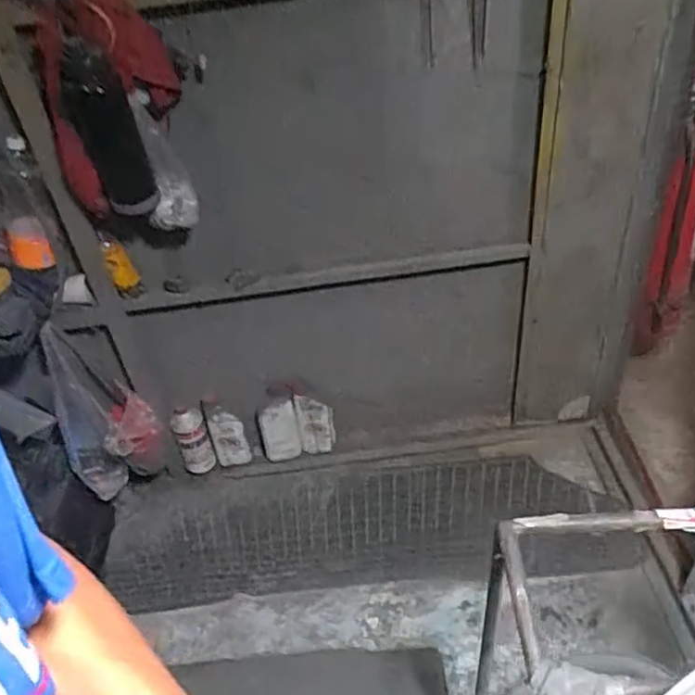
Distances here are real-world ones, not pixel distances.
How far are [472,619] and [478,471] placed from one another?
0.432m

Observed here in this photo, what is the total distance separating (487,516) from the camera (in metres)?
1.480

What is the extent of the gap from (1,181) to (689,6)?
1220 millimetres

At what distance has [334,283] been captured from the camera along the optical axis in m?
1.454

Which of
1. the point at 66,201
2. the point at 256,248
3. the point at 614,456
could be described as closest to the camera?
the point at 66,201

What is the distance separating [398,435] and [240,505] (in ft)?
1.453

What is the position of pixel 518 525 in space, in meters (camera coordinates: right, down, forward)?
(0.190, 0.198, 0.708)

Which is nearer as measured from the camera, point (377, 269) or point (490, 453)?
point (377, 269)

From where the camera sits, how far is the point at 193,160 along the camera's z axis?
1.301m

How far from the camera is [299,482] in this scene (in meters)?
1.627

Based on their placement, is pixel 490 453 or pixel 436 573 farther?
pixel 490 453

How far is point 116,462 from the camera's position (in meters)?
1.458

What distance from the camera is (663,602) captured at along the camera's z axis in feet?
4.362

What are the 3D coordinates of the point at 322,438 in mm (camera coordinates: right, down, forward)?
(-65, 234, 1637)

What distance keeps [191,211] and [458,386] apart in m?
0.820

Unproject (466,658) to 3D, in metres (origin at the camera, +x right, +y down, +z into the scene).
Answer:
(0.241, 0.630, 1.289)

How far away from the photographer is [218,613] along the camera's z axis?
1.393m

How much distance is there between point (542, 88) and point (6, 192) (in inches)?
39.83

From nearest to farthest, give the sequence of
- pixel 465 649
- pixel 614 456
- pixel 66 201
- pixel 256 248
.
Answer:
pixel 66 201, pixel 465 649, pixel 256 248, pixel 614 456

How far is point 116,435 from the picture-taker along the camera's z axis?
1360mm

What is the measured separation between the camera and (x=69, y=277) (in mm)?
1285

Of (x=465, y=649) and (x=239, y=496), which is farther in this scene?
(x=239, y=496)

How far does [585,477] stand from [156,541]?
3.514 ft
